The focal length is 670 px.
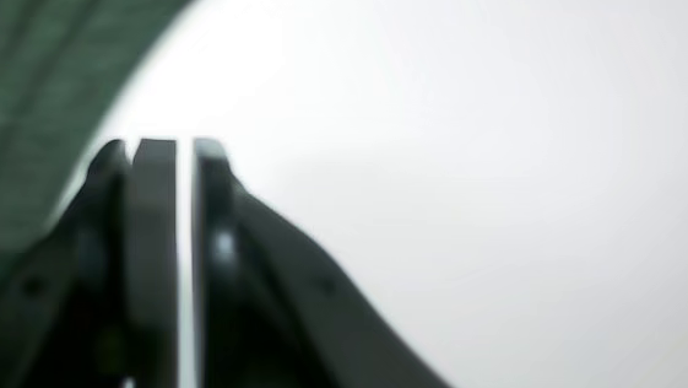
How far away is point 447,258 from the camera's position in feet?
0.66

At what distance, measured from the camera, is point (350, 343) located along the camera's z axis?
0.07 meters

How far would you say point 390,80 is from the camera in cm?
18.9

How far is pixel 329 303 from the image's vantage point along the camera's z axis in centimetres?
8.2

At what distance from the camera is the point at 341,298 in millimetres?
83

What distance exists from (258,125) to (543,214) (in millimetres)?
89

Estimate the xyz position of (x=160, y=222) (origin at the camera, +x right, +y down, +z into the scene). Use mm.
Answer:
(-27, 4, 94)

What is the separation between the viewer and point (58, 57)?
150 millimetres

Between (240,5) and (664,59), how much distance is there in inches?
5.05

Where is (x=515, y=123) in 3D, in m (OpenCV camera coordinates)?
(0.047, -0.020, 0.204)

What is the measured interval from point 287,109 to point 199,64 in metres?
0.03

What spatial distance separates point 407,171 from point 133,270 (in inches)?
4.40

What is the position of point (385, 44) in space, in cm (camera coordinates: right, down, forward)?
(1.0, -4.0, 18.8)

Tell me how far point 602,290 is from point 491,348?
0.04 m

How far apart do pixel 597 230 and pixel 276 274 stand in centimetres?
15.5

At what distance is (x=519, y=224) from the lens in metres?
0.21

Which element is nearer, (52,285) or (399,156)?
(52,285)

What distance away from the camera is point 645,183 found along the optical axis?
0.22m

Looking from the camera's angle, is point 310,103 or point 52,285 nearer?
point 52,285

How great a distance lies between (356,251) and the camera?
0.19 metres
